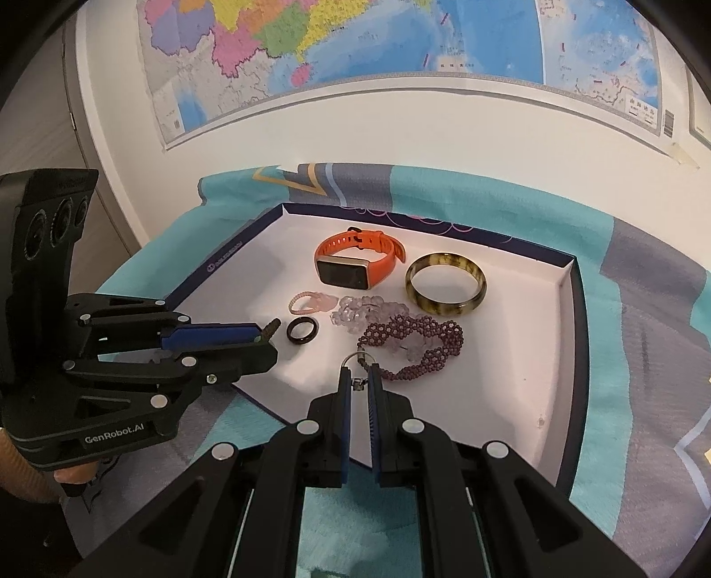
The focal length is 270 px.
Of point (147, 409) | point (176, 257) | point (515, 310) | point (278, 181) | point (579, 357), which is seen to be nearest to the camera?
point (147, 409)

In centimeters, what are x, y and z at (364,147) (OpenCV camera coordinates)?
(0.9, -19.4, 28.9)

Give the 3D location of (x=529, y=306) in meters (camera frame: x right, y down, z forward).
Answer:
(0.127, -0.001, 0.172)

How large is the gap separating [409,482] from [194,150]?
650 millimetres

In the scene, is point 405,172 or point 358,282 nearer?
point 358,282

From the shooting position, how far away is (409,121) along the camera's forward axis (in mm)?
239

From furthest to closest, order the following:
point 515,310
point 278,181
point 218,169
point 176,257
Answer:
1. point 218,169
2. point 278,181
3. point 176,257
4. point 515,310

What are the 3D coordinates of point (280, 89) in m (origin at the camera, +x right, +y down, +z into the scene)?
(-0.103, -0.295, 0.270)

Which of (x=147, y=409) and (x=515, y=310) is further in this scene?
(x=515, y=310)

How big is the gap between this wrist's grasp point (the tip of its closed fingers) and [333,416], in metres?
0.04

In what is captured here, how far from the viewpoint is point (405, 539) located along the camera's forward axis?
0.302 feet

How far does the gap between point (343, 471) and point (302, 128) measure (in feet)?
1.25

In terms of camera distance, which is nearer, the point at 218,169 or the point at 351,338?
the point at 351,338

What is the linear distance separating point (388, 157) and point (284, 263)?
6.90 inches

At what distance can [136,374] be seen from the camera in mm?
79

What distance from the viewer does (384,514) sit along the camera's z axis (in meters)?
0.10

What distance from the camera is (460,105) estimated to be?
0.658ft

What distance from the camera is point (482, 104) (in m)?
0.19

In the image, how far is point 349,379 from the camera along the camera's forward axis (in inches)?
4.34

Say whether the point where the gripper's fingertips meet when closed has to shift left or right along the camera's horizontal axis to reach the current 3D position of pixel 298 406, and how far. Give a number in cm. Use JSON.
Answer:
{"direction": "left", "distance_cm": 3.6}

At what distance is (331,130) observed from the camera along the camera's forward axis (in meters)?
0.29

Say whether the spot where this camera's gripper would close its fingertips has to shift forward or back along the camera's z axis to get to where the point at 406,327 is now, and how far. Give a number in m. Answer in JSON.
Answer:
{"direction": "forward", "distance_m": 0.034}

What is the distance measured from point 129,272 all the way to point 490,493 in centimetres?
48.9

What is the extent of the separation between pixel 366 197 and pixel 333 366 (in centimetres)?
22.7

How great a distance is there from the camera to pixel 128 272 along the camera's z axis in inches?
12.57

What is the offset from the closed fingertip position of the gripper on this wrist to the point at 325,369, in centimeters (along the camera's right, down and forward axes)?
(-2.1, 0.2, 3.6)

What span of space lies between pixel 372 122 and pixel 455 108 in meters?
0.10
